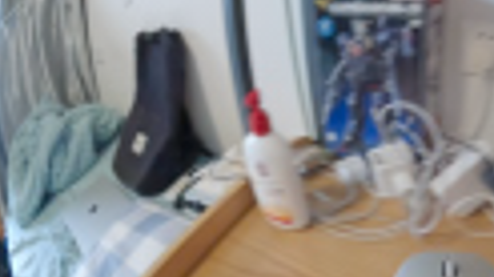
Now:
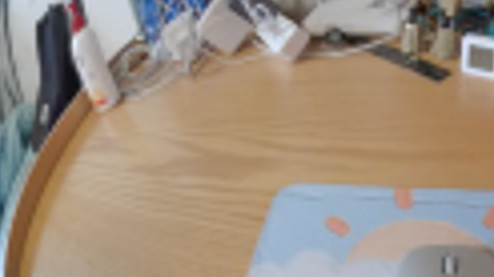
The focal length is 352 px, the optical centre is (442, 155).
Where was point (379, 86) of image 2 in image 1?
out of view
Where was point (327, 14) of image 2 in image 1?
out of view
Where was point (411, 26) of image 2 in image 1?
out of view
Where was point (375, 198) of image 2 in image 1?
out of view
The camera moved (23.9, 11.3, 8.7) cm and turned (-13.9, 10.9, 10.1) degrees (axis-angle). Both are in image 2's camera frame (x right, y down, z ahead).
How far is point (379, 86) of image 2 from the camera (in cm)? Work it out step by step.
Match in image 1: out of view, so can't triangulate
Depth by eye ≈ 36.0 cm
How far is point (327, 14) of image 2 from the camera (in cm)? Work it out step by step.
Match in image 1: out of view, so can't triangulate
Depth by eye ≈ 44.2 cm
